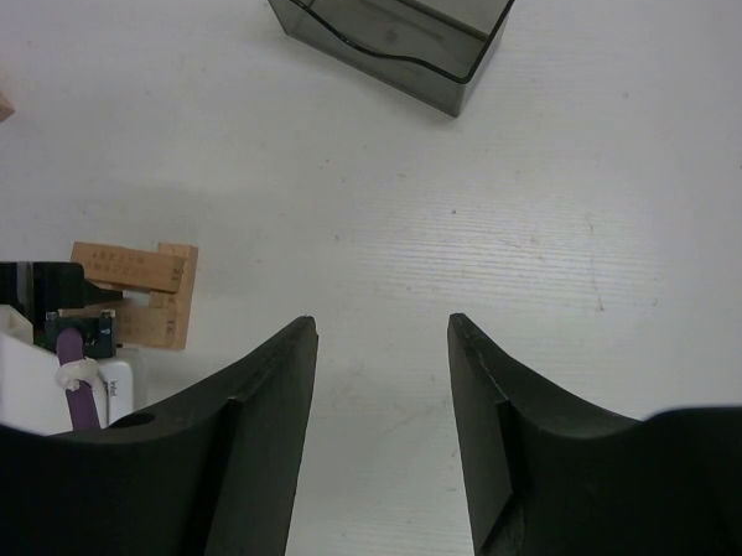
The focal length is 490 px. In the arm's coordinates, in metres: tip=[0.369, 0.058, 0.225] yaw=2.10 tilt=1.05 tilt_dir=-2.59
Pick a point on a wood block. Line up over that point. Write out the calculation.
Wood block: pixel (119, 265)
Going straight down, the gripper lands at: (405, 339)
Gap right in the picture ≈ -0.194 m
Gap up in the picture ≈ 0.052 m
Picture right, in the arm's axes = (cos(yaw), sin(yaw)) = (cos(2.10), sin(2.10)) = (-0.505, 0.863)
Picture up, in the arm's axes = (-sin(yaw), cos(yaw)) = (-0.863, -0.505)
Move = gap right × picture right + gap up × picture up = -0.194 × (-0.505, 0.863) + 0.052 × (-0.863, -0.505) = (0.053, -0.194) m
Target = tip + move = (0.369, 0.058) + (0.053, -0.194) = (0.422, -0.136) m
Distance to move = √(0.053² + (-0.194)²) = 0.201 m
Already lined up (within 0.02 m)? 0.201 ≥ 0.02, so no
